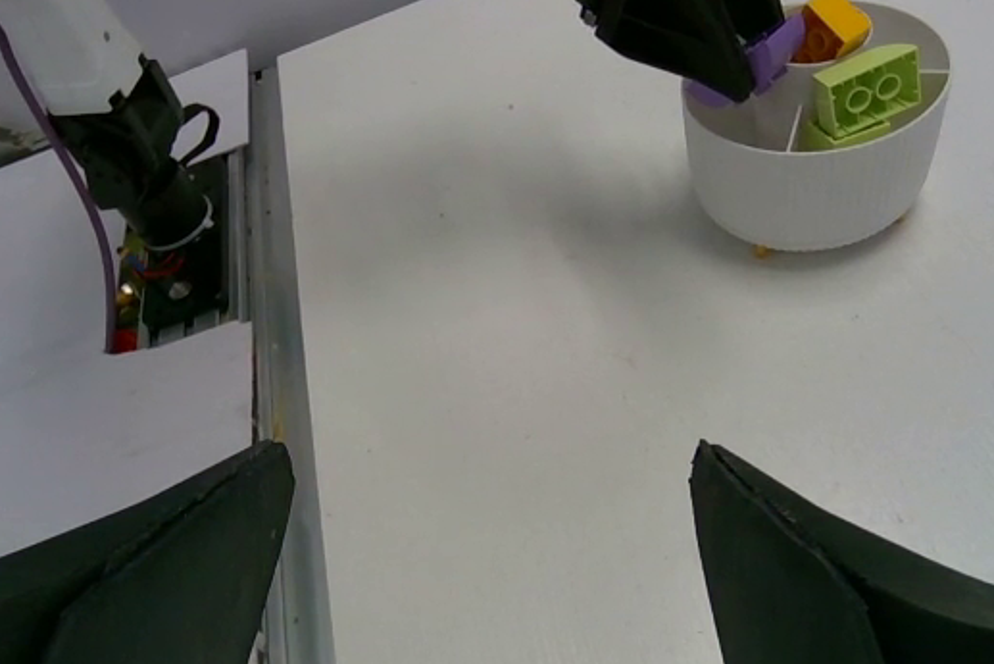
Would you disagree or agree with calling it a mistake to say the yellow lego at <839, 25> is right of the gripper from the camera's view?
Disagree.
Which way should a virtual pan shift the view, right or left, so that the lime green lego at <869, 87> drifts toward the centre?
Right.
